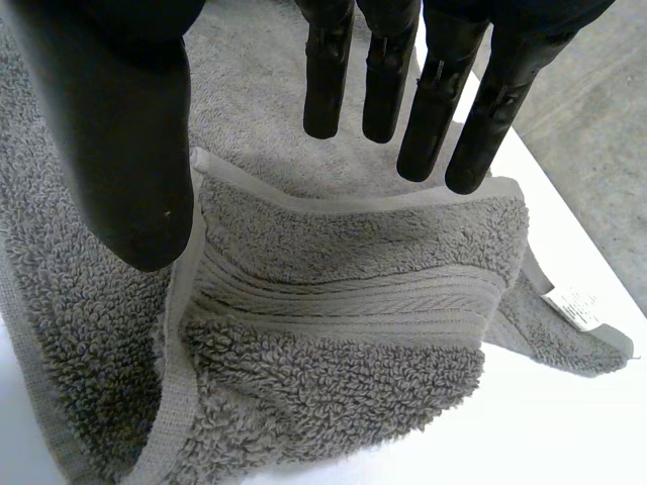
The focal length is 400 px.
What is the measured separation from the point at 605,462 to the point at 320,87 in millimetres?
305

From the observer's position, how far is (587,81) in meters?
0.572

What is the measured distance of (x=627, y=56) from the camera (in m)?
0.537

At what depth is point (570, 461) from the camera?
242 millimetres

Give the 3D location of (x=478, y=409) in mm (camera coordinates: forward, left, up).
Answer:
(217, -87, -93)

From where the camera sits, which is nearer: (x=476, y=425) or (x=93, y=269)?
(x=93, y=269)

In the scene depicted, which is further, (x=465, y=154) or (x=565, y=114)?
(x=565, y=114)

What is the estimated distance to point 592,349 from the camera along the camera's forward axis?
0.297 m

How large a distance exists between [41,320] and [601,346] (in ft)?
1.158

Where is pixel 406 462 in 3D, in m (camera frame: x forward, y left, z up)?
(0.173, -0.038, -0.098)

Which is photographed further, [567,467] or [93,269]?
[567,467]

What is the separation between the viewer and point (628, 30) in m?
0.536

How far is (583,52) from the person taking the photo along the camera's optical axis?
1.880ft

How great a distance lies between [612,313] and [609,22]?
1.328 feet

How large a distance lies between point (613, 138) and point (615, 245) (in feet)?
0.488

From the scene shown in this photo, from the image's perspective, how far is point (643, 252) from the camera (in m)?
0.533

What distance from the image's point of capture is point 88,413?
0.111m

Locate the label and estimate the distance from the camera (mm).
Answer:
[571,303], 276 mm
